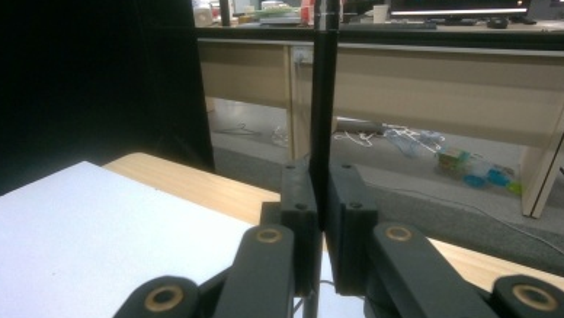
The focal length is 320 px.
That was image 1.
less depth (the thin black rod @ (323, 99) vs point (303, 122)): the thin black rod @ (323, 99)
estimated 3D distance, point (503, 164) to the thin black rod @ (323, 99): 6.4 ft
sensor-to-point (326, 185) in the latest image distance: 0.3 ft
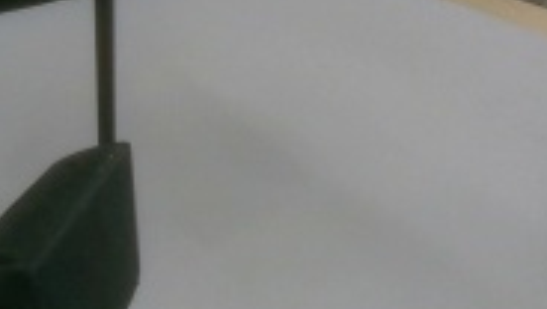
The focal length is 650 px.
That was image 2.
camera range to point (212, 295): 0.9 ft
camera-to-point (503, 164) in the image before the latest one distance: 5.4 ft
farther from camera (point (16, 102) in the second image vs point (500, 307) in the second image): point (16, 102) in the second image
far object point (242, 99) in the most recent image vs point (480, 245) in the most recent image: point (242, 99) in the most recent image
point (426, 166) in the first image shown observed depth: 5.6 ft
